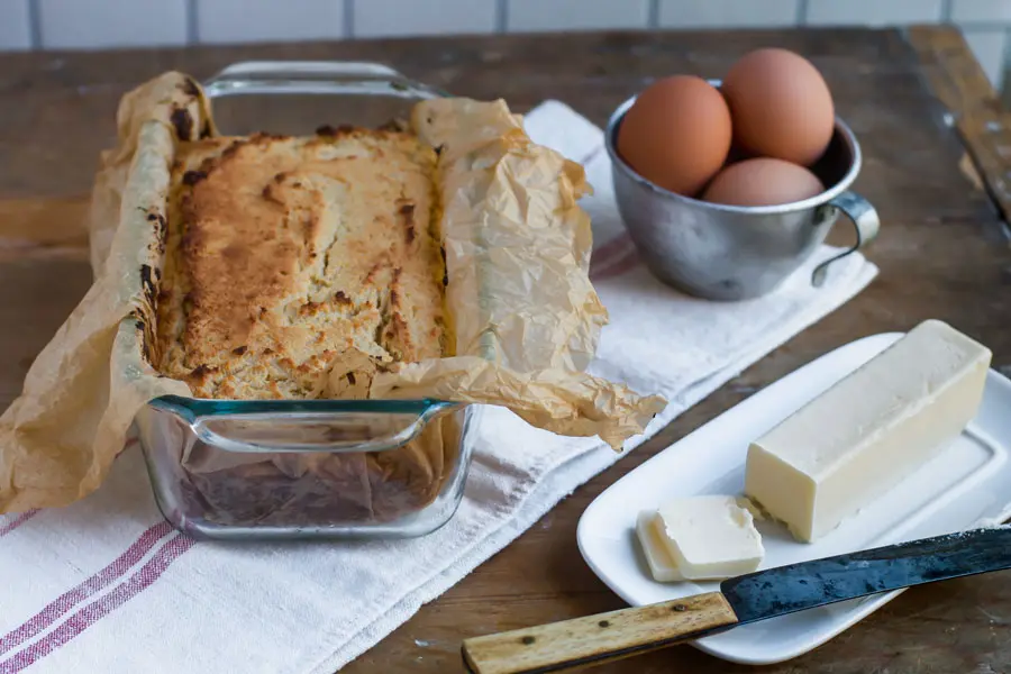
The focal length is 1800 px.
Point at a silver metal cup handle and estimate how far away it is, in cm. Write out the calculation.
Location: (859, 225)
Edge pixels: (817, 287), (865, 199)
Size in the image = sqrt((865 - 817)**2 + (287 - 199)**2) = 100 px
Real size ~ 4.4 cm
Depth = focal length * real size / size in the image = 1800 * 4.4 / 100 = 79.2 cm
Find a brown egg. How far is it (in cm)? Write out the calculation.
Location: (763, 183)
Edge pixels: (706, 189), (820, 181)
Size in the image = sqrt((820 - 706)**2 + (189 - 181)**2) = 114 px
Real size ~ 5.1 cm
Depth = focal length * real size / size in the image = 1800 * 5.1 / 114 = 80.5 cm
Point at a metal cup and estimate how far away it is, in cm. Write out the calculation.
Location: (739, 230)
Edge pixels: (629, 230), (876, 219)
Size in the image = sqrt((876 - 629)**2 + (230 - 219)**2) = 247 px
Real size ~ 11.2 cm
Depth = focal length * real size / size in the image = 1800 * 11.2 / 247 = 81.6 cm
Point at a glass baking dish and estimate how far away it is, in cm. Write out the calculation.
Location: (307, 436)
Edge pixels: (307, 537), (310, 62)
Size in the image = sqrt((310 - 307)**2 + (537 - 62)**2) = 475 px
Real size ~ 18.1 cm
Depth = focal length * real size / size in the image = 1800 * 18.1 / 475 = 68.6 cm
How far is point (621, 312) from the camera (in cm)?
82.9
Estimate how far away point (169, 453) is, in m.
0.677
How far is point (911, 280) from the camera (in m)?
0.856
